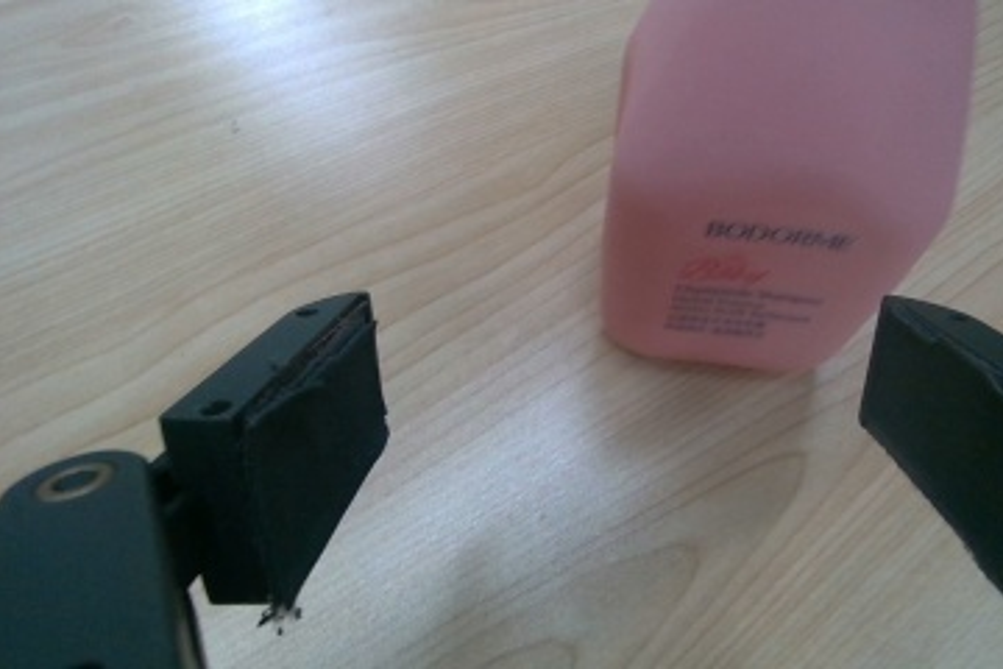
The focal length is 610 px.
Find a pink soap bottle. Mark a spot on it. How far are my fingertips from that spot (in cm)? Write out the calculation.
Where the fingertips would meet: pixel (639, 345), depth ≈ 11.2 cm
Pink soap bottle: pixel (795, 98), depth ≈ 10.8 cm
Forward = object depth − fingertip depth = 10.8 − 11.2 = -0.4 cm
Right of the fingertips ≈ 2.8 cm
Down from the fingertips ≈ -4.4 cm
Total distance = √(forward² + right² + down²) = √((-0.4)² + 2.8² + (-4.4)²) = 5.2 cm
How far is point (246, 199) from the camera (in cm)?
20.2
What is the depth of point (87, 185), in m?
0.20
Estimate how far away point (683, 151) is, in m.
0.11
